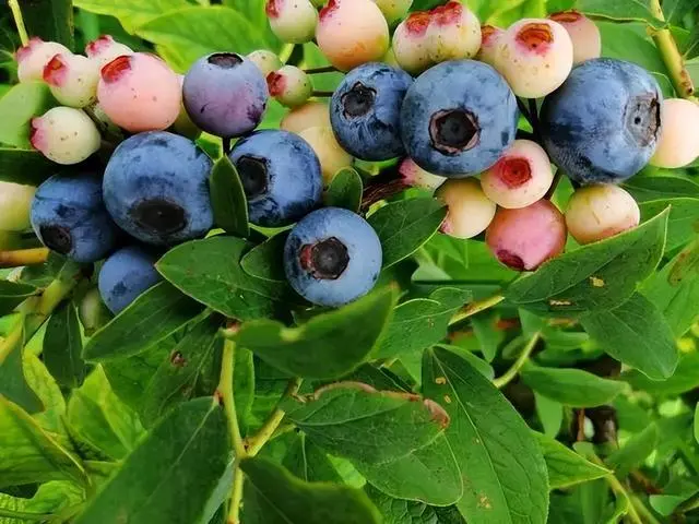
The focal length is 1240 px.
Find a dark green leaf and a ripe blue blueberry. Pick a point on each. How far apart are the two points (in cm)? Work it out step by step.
Dark green leaf: pixel (595, 273), depth ≈ 18.2 cm
Ripe blue blueberry: pixel (603, 121), depth ≈ 17.0 cm
Difference in the image plane ≈ 2.1 cm
Depth difference = 18.2 − 17.0 = 1.2 cm
Distance = √(difference in the image plane² + depth difference²) = √(2.1² + 1.2²) = 2.4 cm
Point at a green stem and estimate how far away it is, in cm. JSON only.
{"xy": [271, 421], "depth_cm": 19.2}
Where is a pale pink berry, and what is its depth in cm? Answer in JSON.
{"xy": [140, 93], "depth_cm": 16.5}
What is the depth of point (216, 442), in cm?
17.1
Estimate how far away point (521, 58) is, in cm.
16.7
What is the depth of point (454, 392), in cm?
21.0
